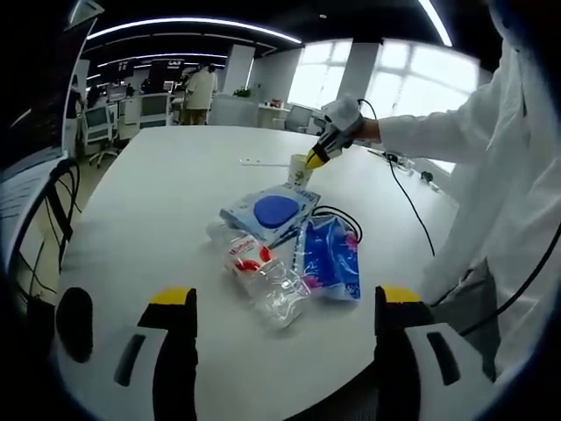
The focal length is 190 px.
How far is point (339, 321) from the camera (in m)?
0.211
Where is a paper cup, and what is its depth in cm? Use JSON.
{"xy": [299, 175], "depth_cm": 45.8}
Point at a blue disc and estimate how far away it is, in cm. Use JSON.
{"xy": [273, 210], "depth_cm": 36.2}
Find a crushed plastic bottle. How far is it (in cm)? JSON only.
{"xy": [279, 294], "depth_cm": 19.4}
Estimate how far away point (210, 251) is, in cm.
26.1
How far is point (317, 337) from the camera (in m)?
0.187
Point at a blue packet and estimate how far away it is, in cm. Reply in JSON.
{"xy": [326, 253], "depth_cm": 26.1}
